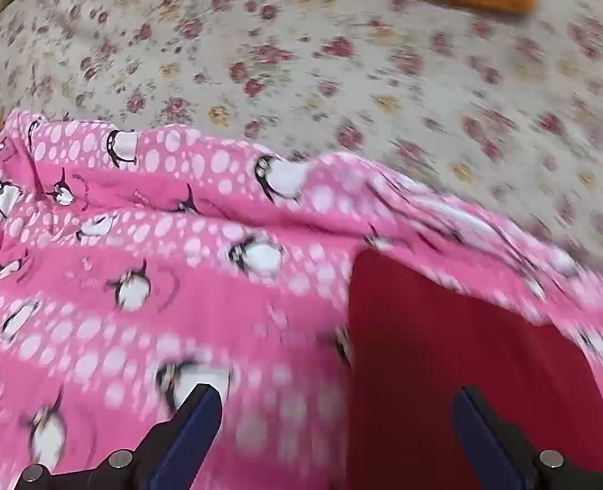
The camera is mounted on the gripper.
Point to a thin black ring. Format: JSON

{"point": null}

At which pixel can you see the pink penguin blanket, and how far away, in meters? Format: JSON

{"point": [115, 312], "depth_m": 0.237}

For this image, determine the depth of the spot at (x=128, y=415). [meters] Format: JSON

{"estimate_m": 0.171}

